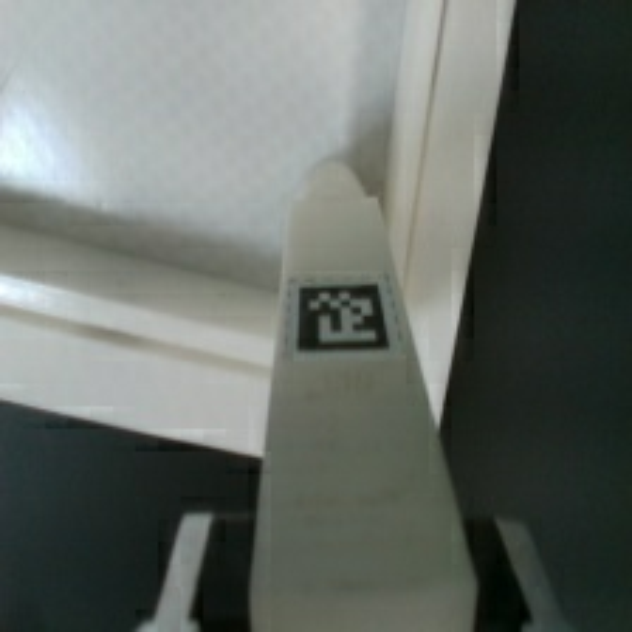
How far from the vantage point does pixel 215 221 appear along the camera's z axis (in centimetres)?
18.3

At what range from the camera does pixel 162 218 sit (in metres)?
0.18

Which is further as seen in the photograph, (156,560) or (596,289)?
(156,560)

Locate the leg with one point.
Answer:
(354, 368)

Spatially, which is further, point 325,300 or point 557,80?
point 557,80

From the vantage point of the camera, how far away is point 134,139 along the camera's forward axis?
0.17 m

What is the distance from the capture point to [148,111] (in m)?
0.17

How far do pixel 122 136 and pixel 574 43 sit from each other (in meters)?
0.17

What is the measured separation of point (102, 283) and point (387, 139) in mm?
115

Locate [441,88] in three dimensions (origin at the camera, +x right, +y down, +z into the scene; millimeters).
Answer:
(40, -41, 148)

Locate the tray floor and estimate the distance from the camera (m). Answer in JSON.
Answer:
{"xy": [170, 142], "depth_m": 0.175}

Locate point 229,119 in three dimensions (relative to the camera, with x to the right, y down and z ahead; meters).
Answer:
(-0.035, -0.042, 0.174)

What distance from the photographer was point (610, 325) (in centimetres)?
20.0

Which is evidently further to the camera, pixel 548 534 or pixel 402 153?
pixel 548 534

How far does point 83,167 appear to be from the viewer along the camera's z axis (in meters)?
0.18

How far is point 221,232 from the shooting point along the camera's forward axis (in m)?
0.18

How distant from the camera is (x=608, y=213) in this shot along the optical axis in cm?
18.8

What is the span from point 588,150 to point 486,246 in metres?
0.04

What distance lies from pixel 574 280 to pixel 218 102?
15.6cm
